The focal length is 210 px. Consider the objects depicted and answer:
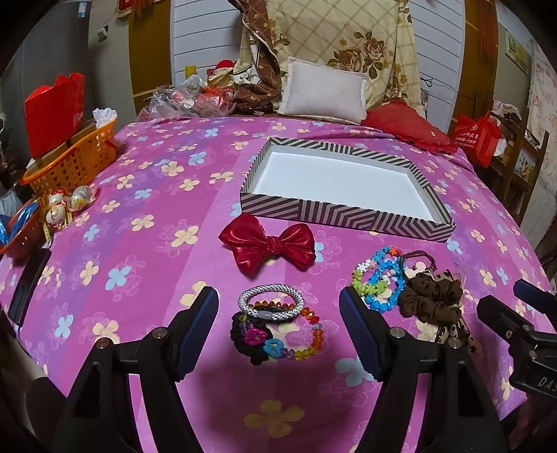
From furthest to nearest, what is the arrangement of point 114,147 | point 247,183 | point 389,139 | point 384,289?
1. point 389,139
2. point 114,147
3. point 247,183
4. point 384,289

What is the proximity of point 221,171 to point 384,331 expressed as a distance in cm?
37.9

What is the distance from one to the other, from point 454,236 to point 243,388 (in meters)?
0.385

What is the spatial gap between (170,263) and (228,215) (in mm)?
105

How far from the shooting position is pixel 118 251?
234mm

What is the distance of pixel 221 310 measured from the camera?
19.3 centimetres

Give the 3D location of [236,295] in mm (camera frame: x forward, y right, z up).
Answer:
(206, -43, -62)

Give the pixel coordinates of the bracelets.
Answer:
(275, 316)

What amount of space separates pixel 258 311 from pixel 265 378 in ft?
0.196

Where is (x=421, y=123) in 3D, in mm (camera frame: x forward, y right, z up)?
(628, 566, 438)

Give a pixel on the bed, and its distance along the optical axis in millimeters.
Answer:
(146, 244), 248 millimeters

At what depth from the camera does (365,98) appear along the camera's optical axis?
844 mm

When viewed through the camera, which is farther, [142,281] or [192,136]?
[192,136]

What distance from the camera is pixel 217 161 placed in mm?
408

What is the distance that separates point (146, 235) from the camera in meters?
0.259

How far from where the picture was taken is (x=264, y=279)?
0.724 ft

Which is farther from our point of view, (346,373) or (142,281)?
(142,281)

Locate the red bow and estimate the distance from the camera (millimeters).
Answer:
(267, 244), 231 millimeters

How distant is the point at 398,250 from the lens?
244mm

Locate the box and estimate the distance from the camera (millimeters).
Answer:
(345, 209), 258 millimeters

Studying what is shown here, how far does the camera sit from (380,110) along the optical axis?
755 mm
